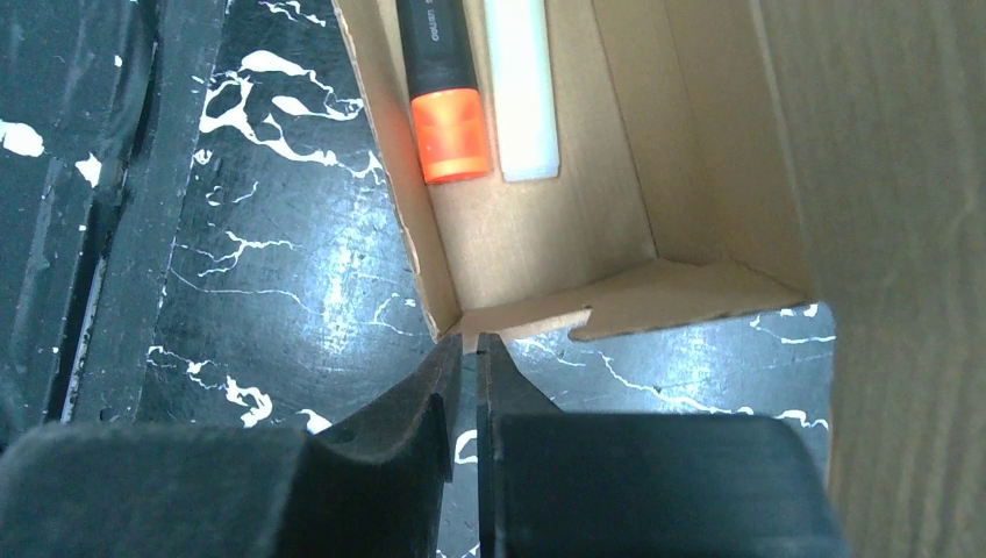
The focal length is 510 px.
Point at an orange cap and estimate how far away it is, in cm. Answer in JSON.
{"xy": [447, 111], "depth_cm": 19.4}
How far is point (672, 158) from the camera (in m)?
0.177
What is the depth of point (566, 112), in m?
0.214
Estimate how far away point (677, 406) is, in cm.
22.4
